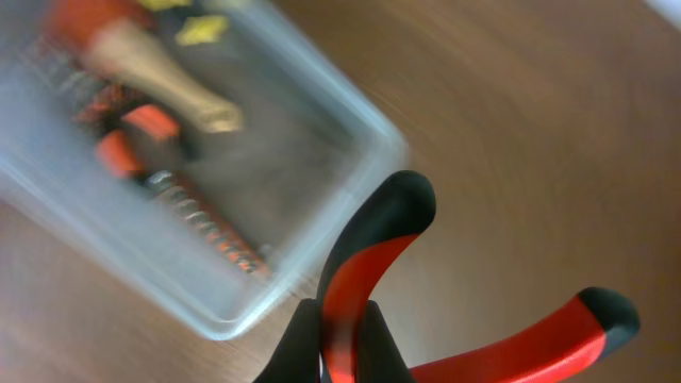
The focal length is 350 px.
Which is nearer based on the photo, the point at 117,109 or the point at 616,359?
the point at 117,109

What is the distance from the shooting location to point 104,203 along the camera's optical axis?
1.033ft

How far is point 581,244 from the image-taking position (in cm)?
33.4

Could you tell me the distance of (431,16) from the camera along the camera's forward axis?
0.313 m

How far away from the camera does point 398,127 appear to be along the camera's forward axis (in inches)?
12.57

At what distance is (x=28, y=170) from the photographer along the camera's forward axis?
310 millimetres

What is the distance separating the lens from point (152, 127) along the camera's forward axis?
0.984 ft

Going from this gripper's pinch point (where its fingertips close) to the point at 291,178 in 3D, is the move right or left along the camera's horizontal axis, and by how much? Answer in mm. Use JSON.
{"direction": "left", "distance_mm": 42}

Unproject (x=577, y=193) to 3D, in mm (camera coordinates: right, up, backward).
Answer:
(231, -3, -330)

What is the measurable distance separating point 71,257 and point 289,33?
28.8cm

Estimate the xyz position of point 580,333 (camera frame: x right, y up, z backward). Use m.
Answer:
(0.066, -0.039, -0.093)

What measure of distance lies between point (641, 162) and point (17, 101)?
1.908 ft

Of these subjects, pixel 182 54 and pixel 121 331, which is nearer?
pixel 182 54

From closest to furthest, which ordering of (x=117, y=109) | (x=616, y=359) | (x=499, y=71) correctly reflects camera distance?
1. (x=117, y=109)
2. (x=499, y=71)
3. (x=616, y=359)

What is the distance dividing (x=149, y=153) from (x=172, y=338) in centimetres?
17.5

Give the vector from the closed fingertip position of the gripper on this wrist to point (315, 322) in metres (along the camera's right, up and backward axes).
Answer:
(-0.005, 0.005, 0.017)

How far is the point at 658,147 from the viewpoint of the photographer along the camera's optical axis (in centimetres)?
33.0

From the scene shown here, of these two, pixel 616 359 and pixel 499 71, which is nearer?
pixel 499 71

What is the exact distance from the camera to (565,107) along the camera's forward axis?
32.4 cm

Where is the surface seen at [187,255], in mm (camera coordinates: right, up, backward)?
(-139, -61, -321)

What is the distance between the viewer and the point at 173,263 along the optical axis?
321 millimetres

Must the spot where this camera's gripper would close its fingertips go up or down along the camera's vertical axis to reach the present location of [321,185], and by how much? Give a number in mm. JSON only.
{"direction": "up", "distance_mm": 39}

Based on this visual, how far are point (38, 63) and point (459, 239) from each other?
414mm

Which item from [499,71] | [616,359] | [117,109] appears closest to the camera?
[117,109]

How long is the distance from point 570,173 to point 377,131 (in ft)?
0.628

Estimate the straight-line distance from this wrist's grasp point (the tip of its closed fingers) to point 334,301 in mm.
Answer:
15

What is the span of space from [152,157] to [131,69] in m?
0.076
